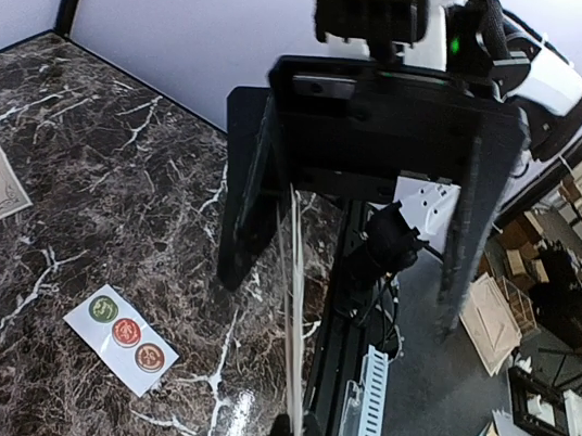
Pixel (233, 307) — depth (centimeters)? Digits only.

44.9

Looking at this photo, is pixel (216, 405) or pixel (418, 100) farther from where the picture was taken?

pixel (216, 405)

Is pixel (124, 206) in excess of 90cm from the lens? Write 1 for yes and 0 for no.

0

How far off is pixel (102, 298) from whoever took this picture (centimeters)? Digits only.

35.6

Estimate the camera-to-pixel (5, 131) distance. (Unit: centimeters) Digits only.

40.5

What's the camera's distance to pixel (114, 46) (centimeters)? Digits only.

67.2

